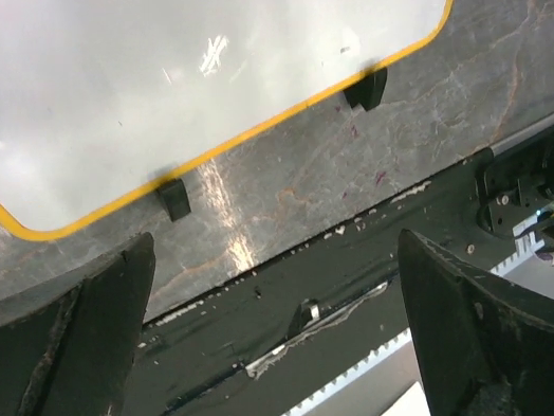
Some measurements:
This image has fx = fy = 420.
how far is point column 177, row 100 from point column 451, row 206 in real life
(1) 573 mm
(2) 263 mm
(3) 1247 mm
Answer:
(2) 263 mm
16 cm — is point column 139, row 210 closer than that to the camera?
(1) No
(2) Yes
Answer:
(1) No
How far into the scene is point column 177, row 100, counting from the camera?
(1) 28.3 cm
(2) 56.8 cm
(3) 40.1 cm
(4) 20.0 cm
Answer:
(4) 20.0 cm
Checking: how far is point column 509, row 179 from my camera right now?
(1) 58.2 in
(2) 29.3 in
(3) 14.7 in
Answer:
(3) 14.7 in
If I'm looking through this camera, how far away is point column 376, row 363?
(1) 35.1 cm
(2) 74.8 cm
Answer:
(1) 35.1 cm
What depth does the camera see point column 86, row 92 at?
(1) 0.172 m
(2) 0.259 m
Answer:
(1) 0.172 m
